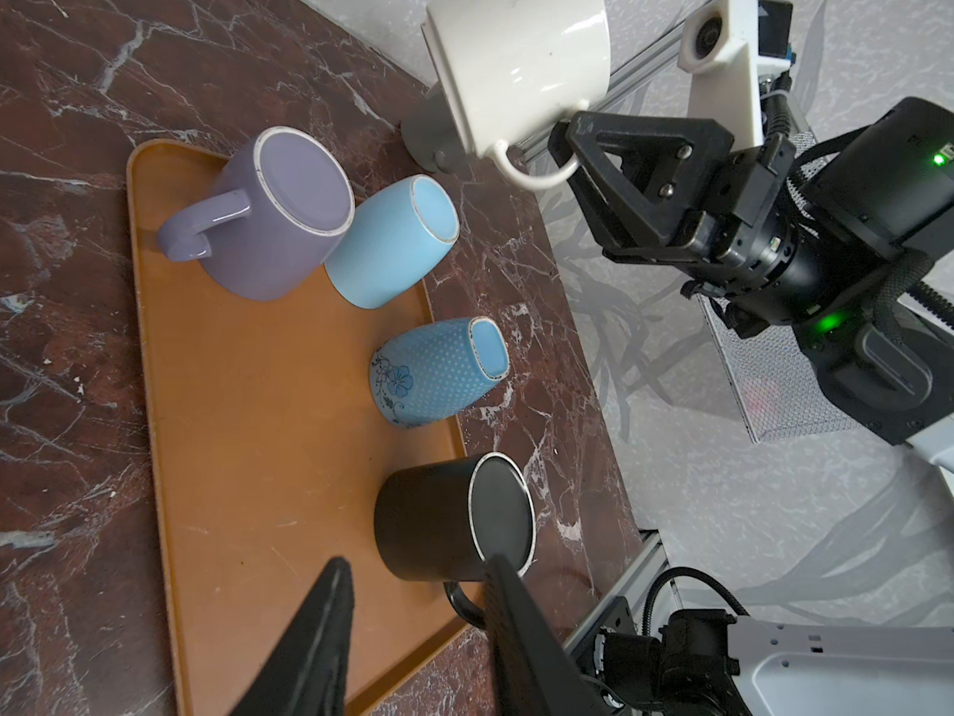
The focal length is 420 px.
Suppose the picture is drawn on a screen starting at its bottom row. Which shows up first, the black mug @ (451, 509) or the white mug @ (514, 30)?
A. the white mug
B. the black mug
B
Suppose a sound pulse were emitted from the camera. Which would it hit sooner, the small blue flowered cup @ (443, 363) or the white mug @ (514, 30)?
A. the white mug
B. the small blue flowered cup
A
